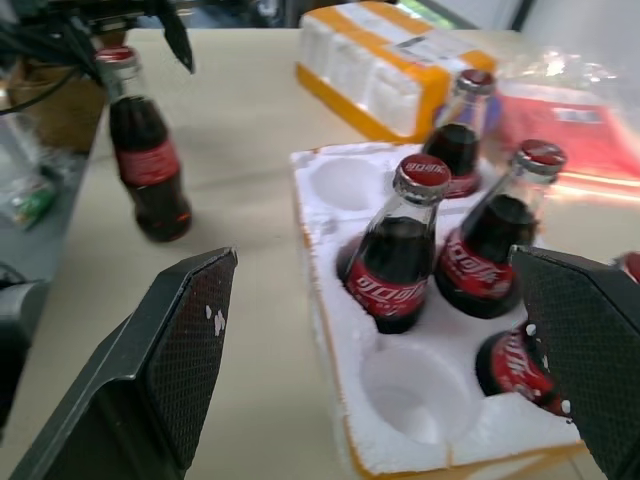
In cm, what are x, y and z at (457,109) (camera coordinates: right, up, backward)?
(10.4, 9.6, -28.6)

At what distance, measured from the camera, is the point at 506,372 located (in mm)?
219

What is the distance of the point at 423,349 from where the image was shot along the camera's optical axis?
25.4cm

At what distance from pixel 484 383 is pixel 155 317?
22.2cm

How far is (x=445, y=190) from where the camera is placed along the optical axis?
20.0cm

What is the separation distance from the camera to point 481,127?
0.29m

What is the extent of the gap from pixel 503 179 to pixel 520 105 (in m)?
0.42

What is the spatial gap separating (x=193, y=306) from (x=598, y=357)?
0.07 meters

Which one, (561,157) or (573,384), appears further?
(561,157)

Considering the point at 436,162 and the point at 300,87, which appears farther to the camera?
the point at 300,87

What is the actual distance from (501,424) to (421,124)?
36.3 centimetres

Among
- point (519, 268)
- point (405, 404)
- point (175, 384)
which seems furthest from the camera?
point (405, 404)

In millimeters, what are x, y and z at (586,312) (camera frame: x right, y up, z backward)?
(50, -13, -72)

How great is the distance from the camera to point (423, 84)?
1.459 ft

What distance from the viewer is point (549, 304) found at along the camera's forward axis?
86 mm

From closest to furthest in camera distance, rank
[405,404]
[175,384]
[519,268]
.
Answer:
[175,384] → [519,268] → [405,404]

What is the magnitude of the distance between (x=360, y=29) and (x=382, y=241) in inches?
16.36

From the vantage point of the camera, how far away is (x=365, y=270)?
0.792 feet

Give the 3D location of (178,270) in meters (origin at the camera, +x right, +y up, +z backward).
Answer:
(-0.027, -0.006, -0.078)

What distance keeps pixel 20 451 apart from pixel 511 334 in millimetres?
322

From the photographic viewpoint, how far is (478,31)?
0.80 meters

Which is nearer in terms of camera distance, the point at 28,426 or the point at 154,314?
the point at 154,314

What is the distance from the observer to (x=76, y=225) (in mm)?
397
